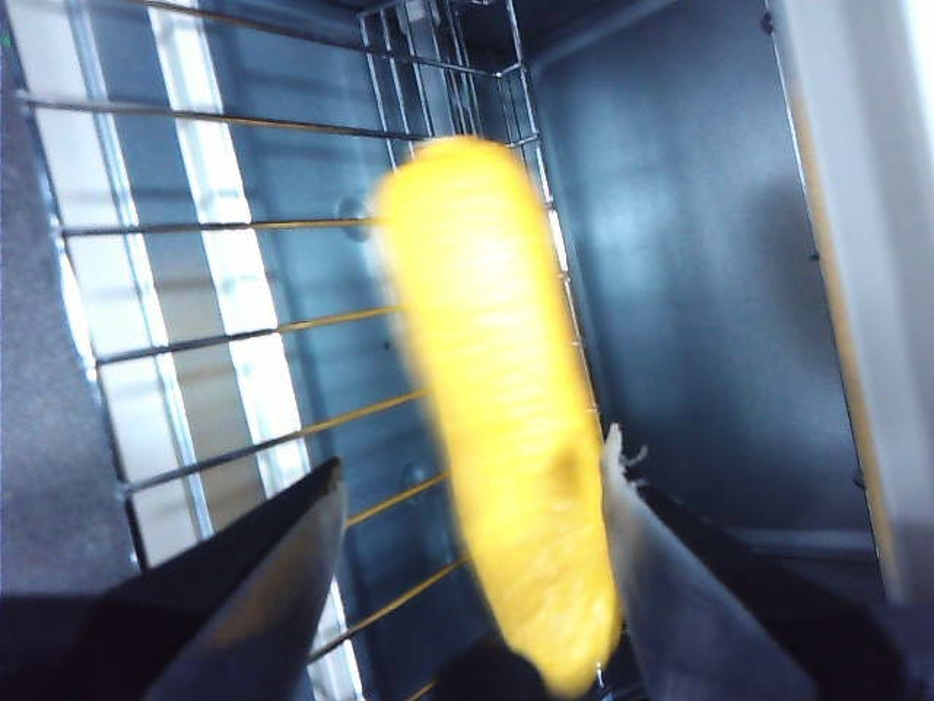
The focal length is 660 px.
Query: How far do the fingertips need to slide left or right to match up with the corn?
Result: 0.6 centimetres right
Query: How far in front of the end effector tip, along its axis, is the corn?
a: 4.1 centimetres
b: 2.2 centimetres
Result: b
